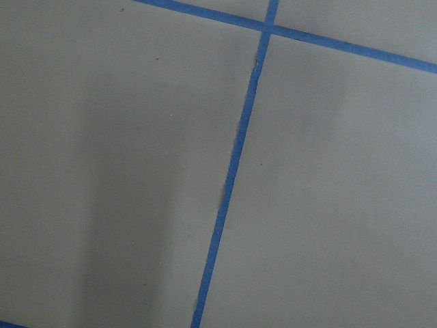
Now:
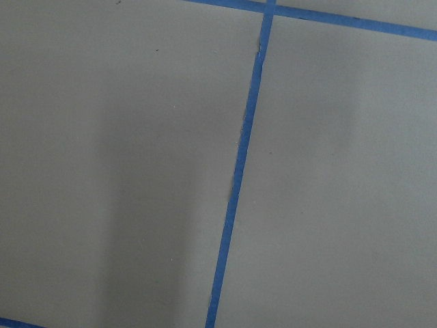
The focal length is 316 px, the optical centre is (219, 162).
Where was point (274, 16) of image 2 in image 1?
[271, 35]
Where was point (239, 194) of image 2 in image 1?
[229, 202]
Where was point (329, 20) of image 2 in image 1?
[322, 42]
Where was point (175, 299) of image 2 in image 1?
[162, 302]
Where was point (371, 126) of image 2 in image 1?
[355, 143]
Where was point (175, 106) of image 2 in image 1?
[171, 114]
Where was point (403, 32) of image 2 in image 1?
[388, 58]
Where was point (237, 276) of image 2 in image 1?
[223, 281]
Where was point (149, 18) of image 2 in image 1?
[151, 28]
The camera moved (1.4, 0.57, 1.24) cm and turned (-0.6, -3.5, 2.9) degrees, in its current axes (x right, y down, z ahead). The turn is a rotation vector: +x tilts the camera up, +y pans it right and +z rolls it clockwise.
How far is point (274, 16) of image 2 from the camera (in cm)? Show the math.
Same point in image 1: (271, 35)
Lens distortion: small
Corrected for the turn = (271, 35) rotated by (0.6, 3.5, -2.9) degrees = (285, 27)
Shift in x = 285 - 274 = 11 px
Pixels from centre = 285 - 219 = 66 px
Depth = (focal length × move right - pixels from centre × move ahead) / shift = (316 × 1.4 - 66 × 1.24) / 11 = (442.4 - 81.84) / 11 = 360.56 / 11 = 32.8 cm
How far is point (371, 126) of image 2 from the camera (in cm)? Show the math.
Same point in image 1: (355, 143)
Lens distortion: small
Corrected for the turn = (355, 143) rotated by (0.6, 3.5, -2.9) degrees = (377, 132)
Shift in x = 377 - 371 = 6 px, too small to triangulate
Depth by eye ≈ 32.7 cm
